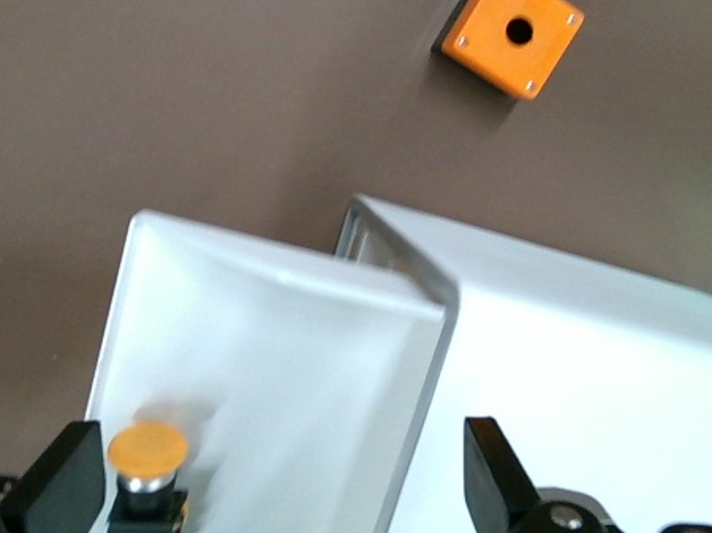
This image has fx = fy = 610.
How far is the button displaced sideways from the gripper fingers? Left by 75 millimetres
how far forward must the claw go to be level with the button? 127 millimetres
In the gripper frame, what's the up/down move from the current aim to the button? Down by 78 millimetres
